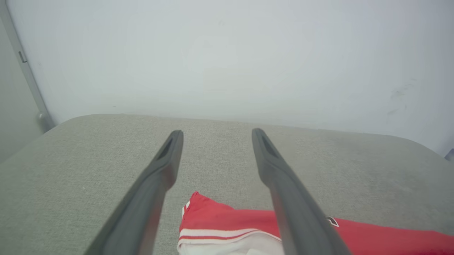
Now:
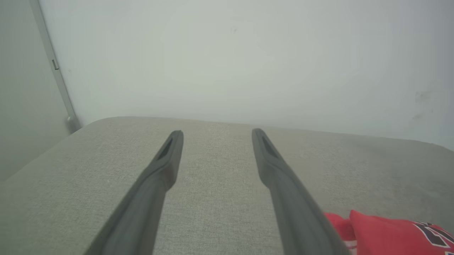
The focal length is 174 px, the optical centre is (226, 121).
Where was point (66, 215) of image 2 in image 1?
[38, 226]
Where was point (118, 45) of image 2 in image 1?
[93, 37]
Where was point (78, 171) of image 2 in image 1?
[50, 177]
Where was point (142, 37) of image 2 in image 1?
[118, 28]
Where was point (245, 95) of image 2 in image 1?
[230, 91]
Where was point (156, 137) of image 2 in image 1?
[136, 137]
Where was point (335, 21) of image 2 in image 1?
[319, 18]
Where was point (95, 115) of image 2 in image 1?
[70, 112]
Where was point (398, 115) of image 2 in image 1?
[374, 111]
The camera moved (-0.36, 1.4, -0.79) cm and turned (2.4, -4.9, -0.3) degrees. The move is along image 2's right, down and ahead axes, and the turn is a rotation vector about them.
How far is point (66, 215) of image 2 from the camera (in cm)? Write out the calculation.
Same point in image 1: (38, 226)
Lens distortion: too large to triangulate
Estimated depth ≈ 22.6 cm
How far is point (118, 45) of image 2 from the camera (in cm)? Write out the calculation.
Same point in image 1: (93, 37)
Lens distortion: small
With the camera's turn undone = (93, 37) rotated by (-2.4, 4.9, 0.3) degrees = (118, 50)
Parallax in y = 50 - 45 = 5 px, too small to triangulate
Estimated depth ≈ 59.1 cm
